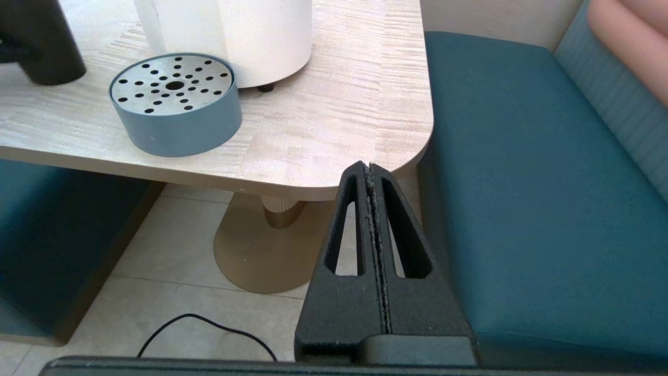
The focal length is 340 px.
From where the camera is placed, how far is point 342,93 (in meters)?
0.417

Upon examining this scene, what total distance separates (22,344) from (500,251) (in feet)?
3.782

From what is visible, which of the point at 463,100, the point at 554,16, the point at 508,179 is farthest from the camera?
the point at 554,16

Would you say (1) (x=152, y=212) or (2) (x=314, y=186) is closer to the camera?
(2) (x=314, y=186)

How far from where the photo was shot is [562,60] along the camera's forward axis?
1.224 meters

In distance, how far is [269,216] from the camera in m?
1.064

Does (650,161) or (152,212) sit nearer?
(650,161)

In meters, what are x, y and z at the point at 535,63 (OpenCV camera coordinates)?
(0.671, -0.423, 1.110)

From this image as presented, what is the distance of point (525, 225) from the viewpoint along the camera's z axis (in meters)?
0.660

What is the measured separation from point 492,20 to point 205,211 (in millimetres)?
1302

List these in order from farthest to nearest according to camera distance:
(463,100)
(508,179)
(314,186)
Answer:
(463,100), (508,179), (314,186)

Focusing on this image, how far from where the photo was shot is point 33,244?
70.0cm

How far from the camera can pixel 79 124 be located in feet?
1.191

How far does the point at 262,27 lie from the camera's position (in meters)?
0.366

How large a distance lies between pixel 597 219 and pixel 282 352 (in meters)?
0.773

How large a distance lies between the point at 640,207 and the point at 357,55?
2.281ft

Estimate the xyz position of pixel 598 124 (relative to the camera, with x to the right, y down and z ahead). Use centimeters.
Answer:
(73.0, -18.3, 91.8)

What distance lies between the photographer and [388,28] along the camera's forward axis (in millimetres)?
552

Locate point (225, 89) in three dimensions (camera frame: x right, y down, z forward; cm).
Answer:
(-10.9, -10.2, 33.6)

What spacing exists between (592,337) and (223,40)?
688mm

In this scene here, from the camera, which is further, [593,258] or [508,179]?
[508,179]

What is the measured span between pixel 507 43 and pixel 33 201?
1.473 meters

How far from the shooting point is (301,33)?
40.7 cm
